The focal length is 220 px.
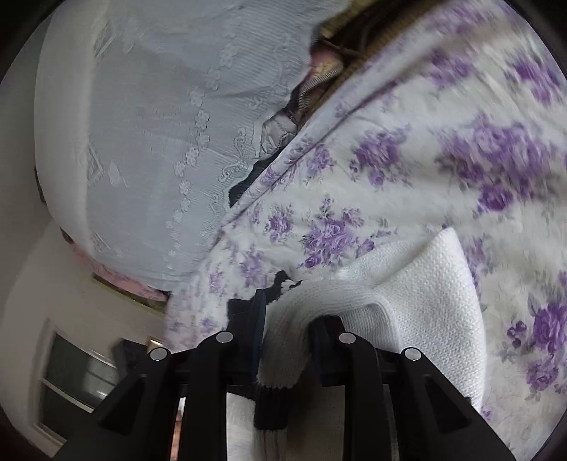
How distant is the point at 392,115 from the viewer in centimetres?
13.2

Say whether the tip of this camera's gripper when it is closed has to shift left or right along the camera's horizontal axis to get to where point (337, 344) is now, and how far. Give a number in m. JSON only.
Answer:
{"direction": "right", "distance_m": 0.020}

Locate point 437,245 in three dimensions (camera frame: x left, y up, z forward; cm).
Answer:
(-7.1, -0.2, 8.4)

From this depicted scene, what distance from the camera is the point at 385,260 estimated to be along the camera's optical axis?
0.408ft

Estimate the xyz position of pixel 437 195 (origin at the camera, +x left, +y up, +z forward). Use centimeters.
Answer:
(-9.2, 2.8, 10.7)

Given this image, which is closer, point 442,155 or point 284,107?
point 442,155

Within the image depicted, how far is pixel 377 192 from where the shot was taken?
6.02 inches

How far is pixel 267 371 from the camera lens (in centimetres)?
9.5

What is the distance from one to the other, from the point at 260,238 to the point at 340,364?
24.7 cm

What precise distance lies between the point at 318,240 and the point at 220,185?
429 millimetres

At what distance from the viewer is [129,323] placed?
1.382 meters

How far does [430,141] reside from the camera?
0.337 ft

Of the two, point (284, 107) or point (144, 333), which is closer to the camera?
point (284, 107)

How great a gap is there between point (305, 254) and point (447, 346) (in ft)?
0.533

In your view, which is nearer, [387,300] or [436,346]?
[436,346]

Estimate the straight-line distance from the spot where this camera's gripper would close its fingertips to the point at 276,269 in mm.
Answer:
128

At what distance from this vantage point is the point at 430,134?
0.103 m

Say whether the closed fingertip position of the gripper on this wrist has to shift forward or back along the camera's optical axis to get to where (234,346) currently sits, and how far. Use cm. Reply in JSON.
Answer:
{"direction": "back", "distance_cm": 5.4}

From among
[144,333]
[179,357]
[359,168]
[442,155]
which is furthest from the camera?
[144,333]

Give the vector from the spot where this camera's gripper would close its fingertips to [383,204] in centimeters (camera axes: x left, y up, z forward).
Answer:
(-7.1, 6.4, 1.8)

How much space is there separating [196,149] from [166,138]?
3.61 inches

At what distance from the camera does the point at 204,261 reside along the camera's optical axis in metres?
0.602

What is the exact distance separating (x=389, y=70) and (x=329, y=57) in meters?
0.254

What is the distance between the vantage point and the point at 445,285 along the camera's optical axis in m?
0.077

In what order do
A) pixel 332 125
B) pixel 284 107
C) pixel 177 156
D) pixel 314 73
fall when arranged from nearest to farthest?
pixel 332 125, pixel 314 73, pixel 284 107, pixel 177 156

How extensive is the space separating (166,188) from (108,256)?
649mm

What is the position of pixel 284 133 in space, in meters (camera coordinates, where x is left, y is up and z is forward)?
(0.003, 0.224, 0.416)
